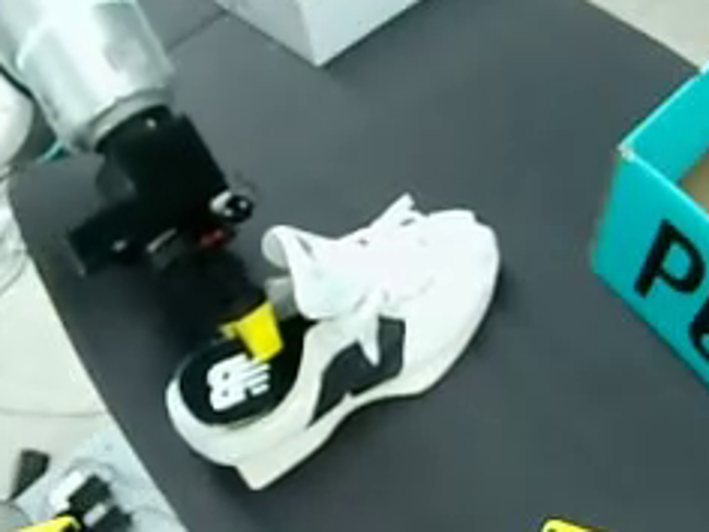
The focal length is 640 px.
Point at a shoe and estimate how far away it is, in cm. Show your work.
Pixel: (392, 293)
Opposite edges: (244, 480), (415, 214)
Span in the image = √((415 - 244)² + (480 - 214)²) = 316 px
Real span ≈ 24.2 cm
Distance from the camera = focal length × real span / span in the image = 640 × 24.2 / 316 = 49.0 cm
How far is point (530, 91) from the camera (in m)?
0.619
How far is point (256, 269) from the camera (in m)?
0.602
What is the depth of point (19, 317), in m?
1.637
